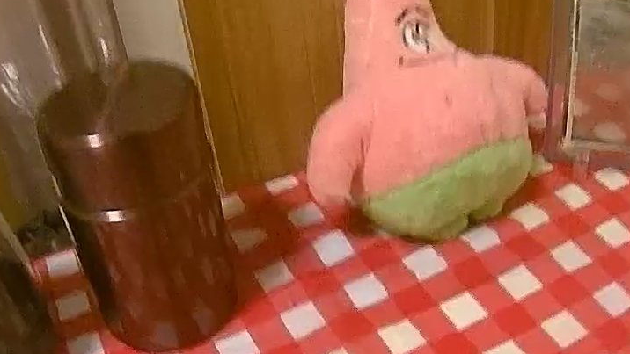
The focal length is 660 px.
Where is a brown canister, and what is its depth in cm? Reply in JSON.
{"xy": [127, 148], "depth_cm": 37.7}
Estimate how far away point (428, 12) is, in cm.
51.2
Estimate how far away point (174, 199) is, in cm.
41.6
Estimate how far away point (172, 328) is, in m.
0.474
